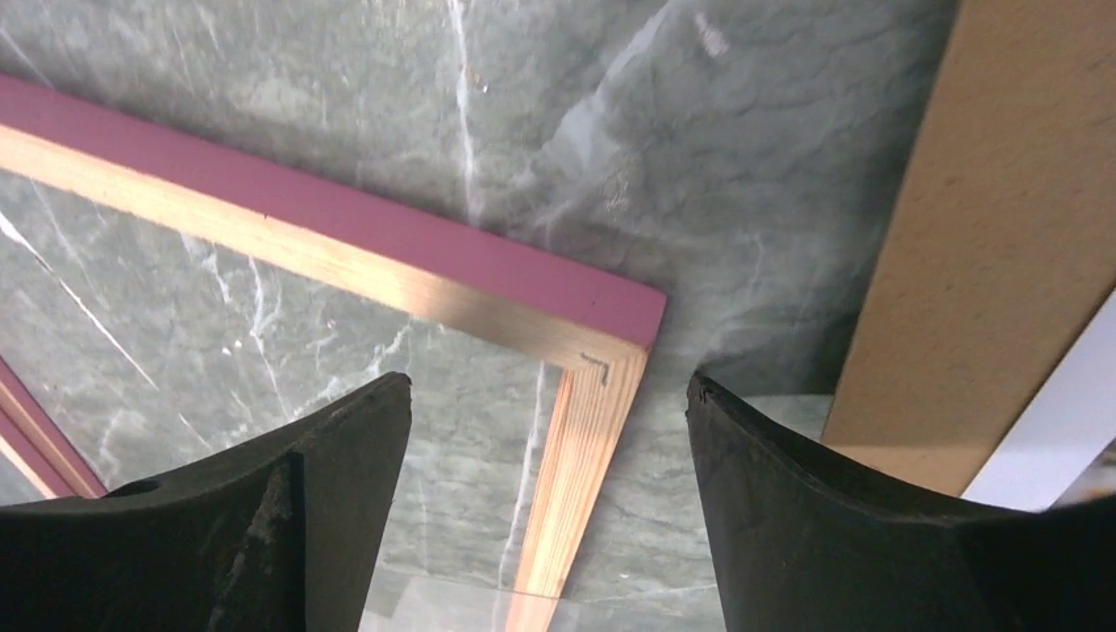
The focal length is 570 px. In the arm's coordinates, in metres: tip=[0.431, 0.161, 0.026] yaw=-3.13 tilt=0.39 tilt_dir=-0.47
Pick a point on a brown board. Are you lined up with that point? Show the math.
Brown board: pixel (994, 279)
Going straight down, the gripper lands at: (551, 375)
Offset right in the image ≈ 0.082 m
Offset up in the image ≈ 0.053 m
Image right, in the arm's axes = (cos(yaw), sin(yaw)) = (cos(-3.13), sin(-3.13)) = (-1.000, -0.012)
Image up, in the arm's axes = (-sin(yaw), cos(yaw)) = (0.012, -1.000)
Move = offset right × image right + offset up × image up = 0.082 × (-1.000, -0.012) + 0.053 × (0.012, -1.000) = (-0.081, -0.054) m
Goal = tip + move = (0.431, 0.161) + (-0.081, -0.054) = (0.350, 0.107) m
Length of the move = √((-0.081)² + (-0.054)²) = 0.097 m
Lined up (within 0.02 m)? 0.097 ≥ 0.02, so no
